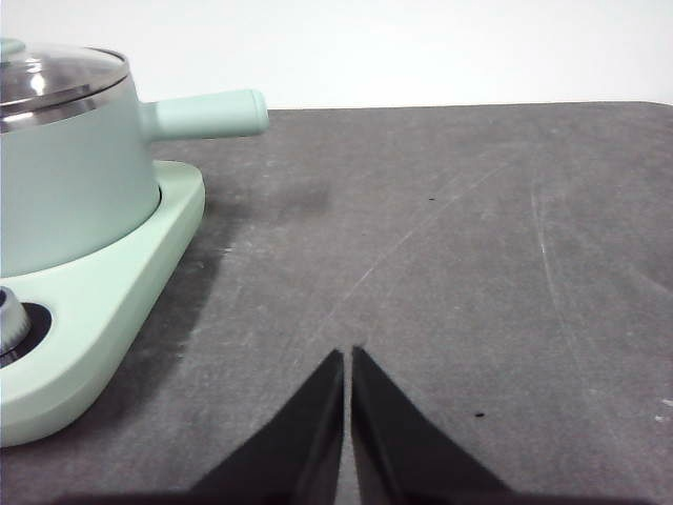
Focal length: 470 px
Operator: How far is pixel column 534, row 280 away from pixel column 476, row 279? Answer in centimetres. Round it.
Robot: About 4cm.
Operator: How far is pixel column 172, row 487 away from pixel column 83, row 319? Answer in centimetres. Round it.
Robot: About 9cm.
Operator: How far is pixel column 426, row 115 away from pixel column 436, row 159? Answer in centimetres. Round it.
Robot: About 16cm.
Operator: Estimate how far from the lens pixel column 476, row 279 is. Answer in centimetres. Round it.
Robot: About 35cm.
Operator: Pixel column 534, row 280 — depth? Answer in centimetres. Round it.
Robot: Roughly 34cm from the viewpoint.
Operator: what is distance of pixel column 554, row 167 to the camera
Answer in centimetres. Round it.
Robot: Somewhere near 50cm.
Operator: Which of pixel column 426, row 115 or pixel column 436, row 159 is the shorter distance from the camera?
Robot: That's pixel column 436, row 159.
